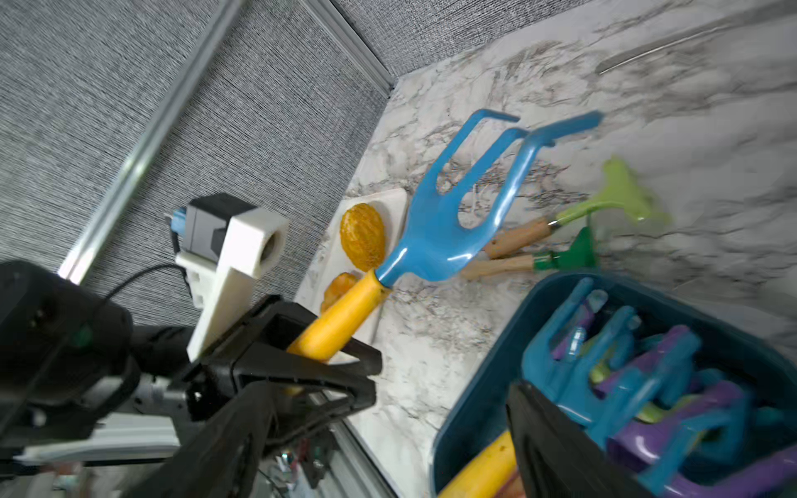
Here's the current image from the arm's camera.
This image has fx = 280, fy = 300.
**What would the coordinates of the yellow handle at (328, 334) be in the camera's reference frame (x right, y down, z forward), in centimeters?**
(-3.7, 5.4, 17.3)

